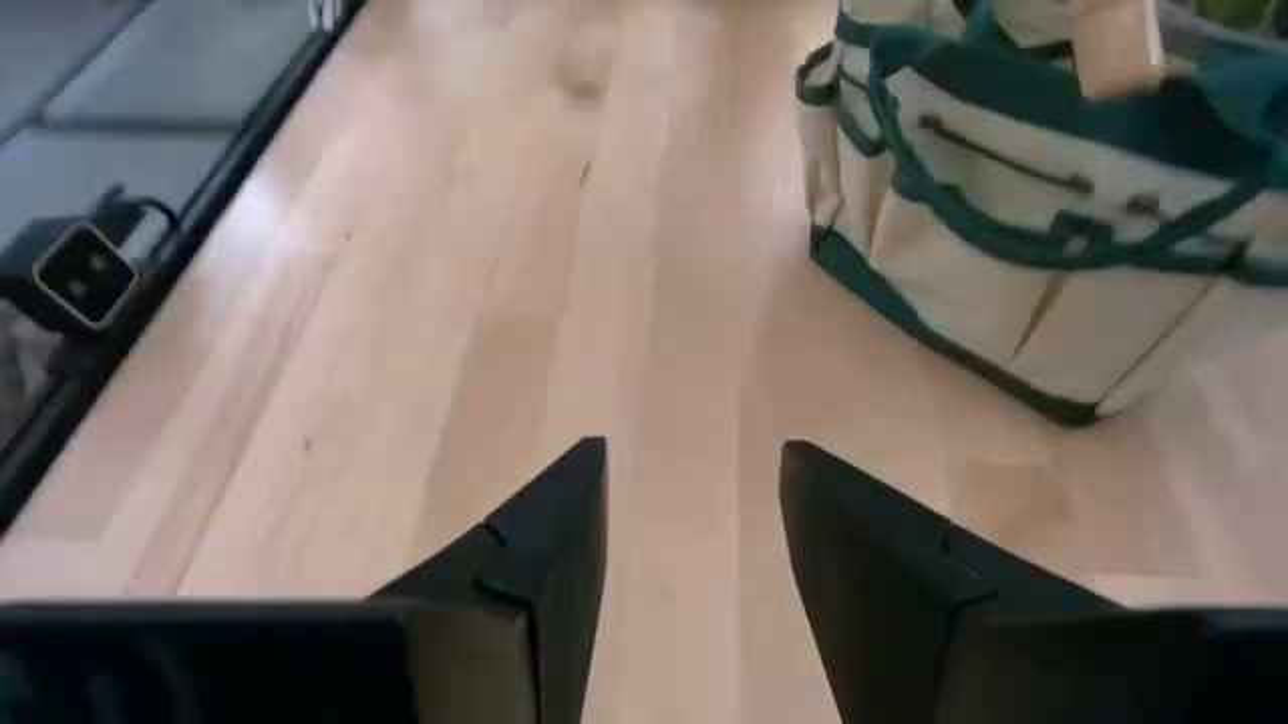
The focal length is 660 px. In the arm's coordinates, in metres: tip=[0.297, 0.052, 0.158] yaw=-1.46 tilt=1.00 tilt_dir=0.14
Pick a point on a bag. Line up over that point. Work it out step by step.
Bag: pixel (1027, 240)
Spot straight below the gripper: (693, 681)
Error right in the image ≈ 0.128 m
Error up in the image ≈ 0.129 m
Image right, in the arm's axes = (cos(yaw), sin(yaw)) = (cos(-1.46), sin(-1.46)) = (0.111, -0.994)
Image up, in the arm's axes = (-sin(yaw), cos(yaw)) = (0.994, 0.111)
Move = error right × image right + error up × image up = 0.128 × (0.111, -0.994) + 0.129 × (0.994, 0.111) = (0.142, -0.113) m
Target = tip + move = (0.297, 0.052) + (0.142, -0.113) = (0.439, -0.061) m
Length of the move = √(0.142² + (-0.113)²) = 0.181 m
Lined up before the move (within 0.02 m)? 0.181 ≥ 0.02, so no
